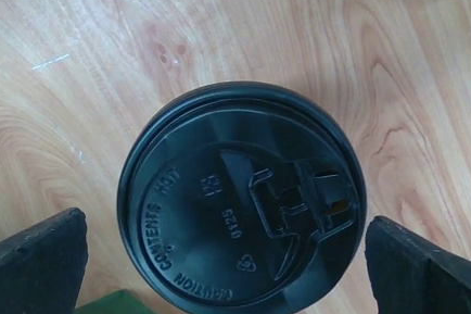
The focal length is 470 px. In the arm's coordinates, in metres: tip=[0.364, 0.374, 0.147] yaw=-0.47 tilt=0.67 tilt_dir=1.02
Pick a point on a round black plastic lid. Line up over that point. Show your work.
Round black plastic lid: pixel (243, 193)
Spot straight below the gripper: (224, 214)
Error right in the picture ~ 0.006 m
Error up in the picture ~ 0.008 m
Picture right, in the arm's axes = (cos(yaw), sin(yaw)) = (cos(-0.47), sin(-0.47)) = (0.892, -0.453)
Picture up, in the arm's axes = (-sin(yaw), cos(yaw)) = (0.453, 0.892)
Move = error right * picture right + error up * picture up = 0.006 * (0.892, -0.453) + 0.008 * (0.453, 0.892) = (0.009, 0.004) m
Goal = tip + move = (0.364, 0.374) + (0.009, 0.004) = (0.373, 0.378) m
Distance to move = sqrt(0.009**2 + 0.004**2) = 0.010 m
Already lined up (within 0.02 m)? 0.010 < 0.02, so yes
